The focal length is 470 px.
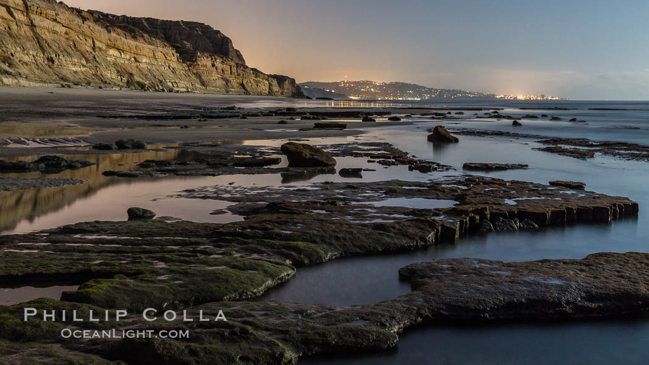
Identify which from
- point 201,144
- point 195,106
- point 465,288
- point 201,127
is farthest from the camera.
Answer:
point 195,106

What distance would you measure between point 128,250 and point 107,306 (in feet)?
4.84

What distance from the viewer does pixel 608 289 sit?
4441 millimetres

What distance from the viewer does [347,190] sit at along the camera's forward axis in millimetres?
9133

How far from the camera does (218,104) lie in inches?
2457

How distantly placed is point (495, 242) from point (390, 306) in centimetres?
285

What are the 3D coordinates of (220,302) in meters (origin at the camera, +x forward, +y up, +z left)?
(4.05, -1.04, 0.90)

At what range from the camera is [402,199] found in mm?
8617

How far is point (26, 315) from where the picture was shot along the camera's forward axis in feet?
11.2

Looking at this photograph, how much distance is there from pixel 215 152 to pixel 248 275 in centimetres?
1089

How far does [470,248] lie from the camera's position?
20.0ft

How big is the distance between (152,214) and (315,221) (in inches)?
99.0

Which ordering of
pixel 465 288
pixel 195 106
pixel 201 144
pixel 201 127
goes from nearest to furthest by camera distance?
pixel 465 288 < pixel 201 144 < pixel 201 127 < pixel 195 106

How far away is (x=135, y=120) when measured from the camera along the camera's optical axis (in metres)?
27.5

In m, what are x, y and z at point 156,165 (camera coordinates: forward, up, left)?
(11.70, 0.42, 4.20)

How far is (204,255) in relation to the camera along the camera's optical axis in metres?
5.12

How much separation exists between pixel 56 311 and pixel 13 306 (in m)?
0.35

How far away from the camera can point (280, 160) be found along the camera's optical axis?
1344cm

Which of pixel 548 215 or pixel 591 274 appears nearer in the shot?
pixel 591 274

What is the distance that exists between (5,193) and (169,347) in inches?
272

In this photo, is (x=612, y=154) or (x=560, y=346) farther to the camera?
(x=612, y=154)

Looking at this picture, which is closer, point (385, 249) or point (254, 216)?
point (385, 249)

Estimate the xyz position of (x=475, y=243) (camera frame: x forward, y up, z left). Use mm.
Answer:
(6293, -820, -2016)
